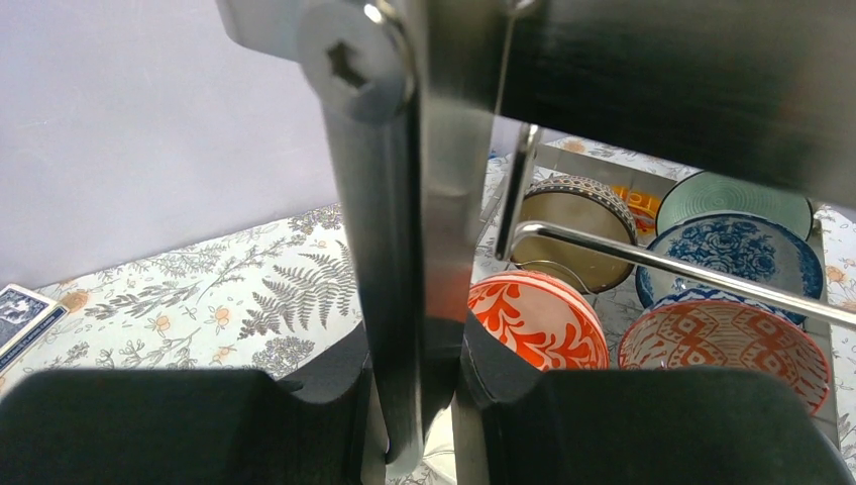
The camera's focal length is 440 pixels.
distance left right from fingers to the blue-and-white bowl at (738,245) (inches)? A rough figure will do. For the blue-and-white bowl at (738,245): 9 in to the right.
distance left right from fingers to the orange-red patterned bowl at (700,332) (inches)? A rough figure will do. For the orange-red patterned bowl at (700,332): 7 in to the right.
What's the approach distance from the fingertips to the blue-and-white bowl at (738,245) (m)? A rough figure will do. About 0.13 m along the axis.
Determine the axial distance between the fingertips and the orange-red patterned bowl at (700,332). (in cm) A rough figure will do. It's 5 cm.
